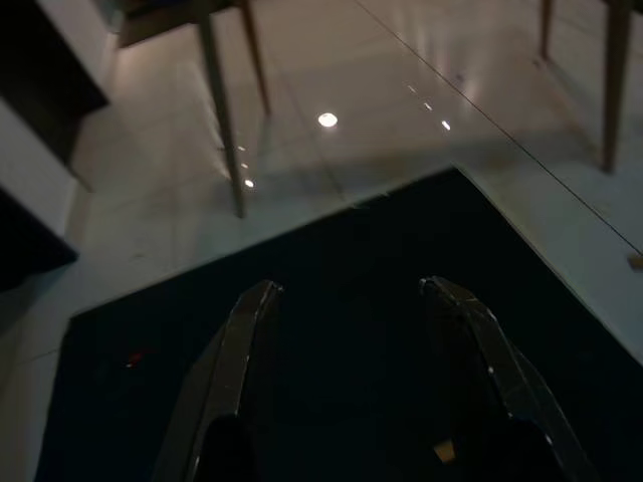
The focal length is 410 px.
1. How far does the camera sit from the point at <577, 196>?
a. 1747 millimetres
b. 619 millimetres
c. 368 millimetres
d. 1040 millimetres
d. 1040 millimetres
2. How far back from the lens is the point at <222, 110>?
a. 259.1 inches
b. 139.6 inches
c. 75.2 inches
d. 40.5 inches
d. 40.5 inches
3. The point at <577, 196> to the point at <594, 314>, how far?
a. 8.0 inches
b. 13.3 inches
b. 13.3 inches
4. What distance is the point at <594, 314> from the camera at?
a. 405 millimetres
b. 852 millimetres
b. 852 millimetres
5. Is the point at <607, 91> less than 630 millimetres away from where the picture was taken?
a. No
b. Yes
a. No
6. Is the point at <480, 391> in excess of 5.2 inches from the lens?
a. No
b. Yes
a. No
